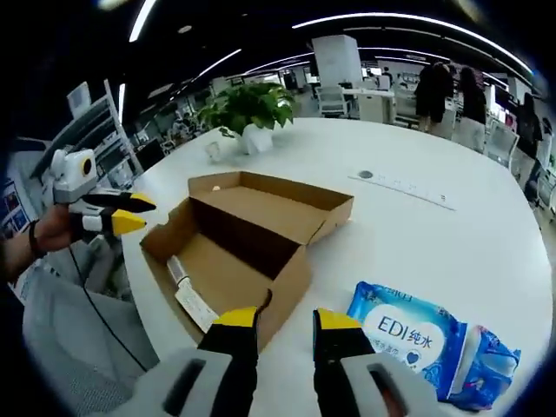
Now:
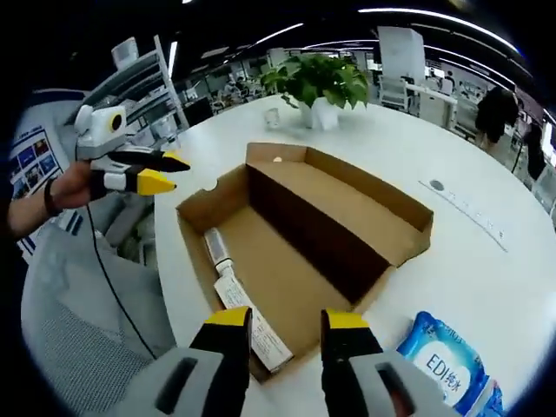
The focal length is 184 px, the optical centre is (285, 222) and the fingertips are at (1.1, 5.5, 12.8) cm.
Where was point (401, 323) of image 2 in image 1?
[342, 297]
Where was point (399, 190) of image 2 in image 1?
[320, 188]
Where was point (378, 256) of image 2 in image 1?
[292, 242]
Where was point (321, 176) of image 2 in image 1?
[255, 195]
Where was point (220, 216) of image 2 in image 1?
[176, 245]
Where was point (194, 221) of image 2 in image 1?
[156, 252]
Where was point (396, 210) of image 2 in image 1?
[318, 205]
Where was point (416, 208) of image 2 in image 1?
[337, 198]
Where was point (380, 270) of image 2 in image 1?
[292, 252]
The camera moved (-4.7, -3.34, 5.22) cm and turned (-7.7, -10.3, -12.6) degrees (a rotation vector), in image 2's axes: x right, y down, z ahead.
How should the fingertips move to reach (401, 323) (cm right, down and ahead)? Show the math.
Same point in image 1: (342, 297)
Lens distortion: too large to triangulate
Depth ≈ 17.5 cm
Right of the camera ≈ 14.9 cm
Down from the camera ≈ 12.9 cm
From the fingertips = (right, down, depth) − fingertips = (14.9, 12.9, 17.5) − (1.1, 5.5, 12.8) = (13.8, 7.4, 4.7) cm
If I closed now, would that point be between the fingertips? no
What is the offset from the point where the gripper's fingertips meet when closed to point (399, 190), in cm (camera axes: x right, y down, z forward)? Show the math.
Same point in image 1: (320, 188)
Lens distortion: too large to triangulate
Depth ≈ 25.9 cm
Right of the camera ≈ 18.7 cm
Down from the camera ≈ -5.3 cm
From the fingertips = (right, down, depth) − fingertips = (18.7, -5.3, 25.9) − (1.1, 5.5, 12.8) = (17.6, -10.8, 13.1) cm
If I closed now, would that point be between the fingertips? no
